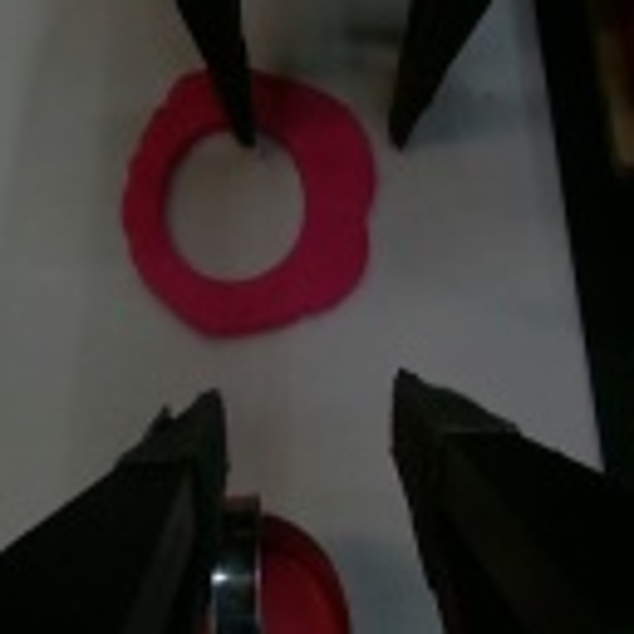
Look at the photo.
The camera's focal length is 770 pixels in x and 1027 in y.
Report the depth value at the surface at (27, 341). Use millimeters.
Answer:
271 mm.
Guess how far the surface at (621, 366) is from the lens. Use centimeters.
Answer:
26.8 cm.
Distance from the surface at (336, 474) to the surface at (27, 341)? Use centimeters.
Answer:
11.7 cm.
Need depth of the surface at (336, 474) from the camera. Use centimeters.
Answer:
25.3 cm.
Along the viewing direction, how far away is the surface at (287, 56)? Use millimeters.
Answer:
316 mm.
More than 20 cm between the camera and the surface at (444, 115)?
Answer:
Yes.
